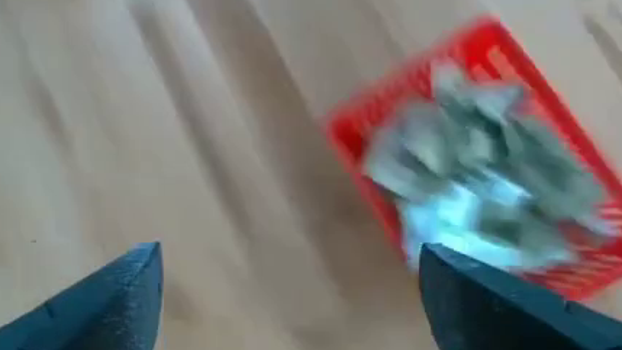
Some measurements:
> My fingers vs the basket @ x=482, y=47: how far apart, left to right?
120 mm to the right
> Compute the depth of the basket in camera coordinates.
roughly 263 mm
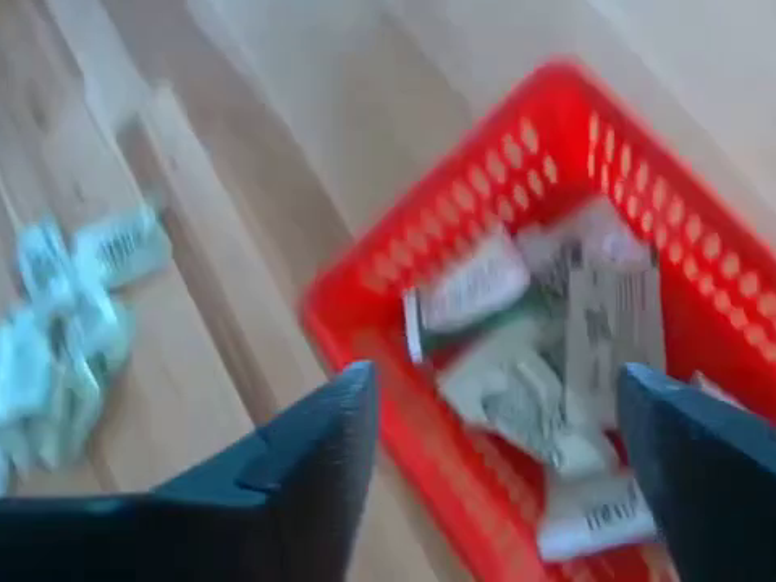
> My fingers vs the basket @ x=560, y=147: how far apart, left to right?
27 mm to the right
> Compute the depth of the basket in camera coordinates.
roughly 181 mm
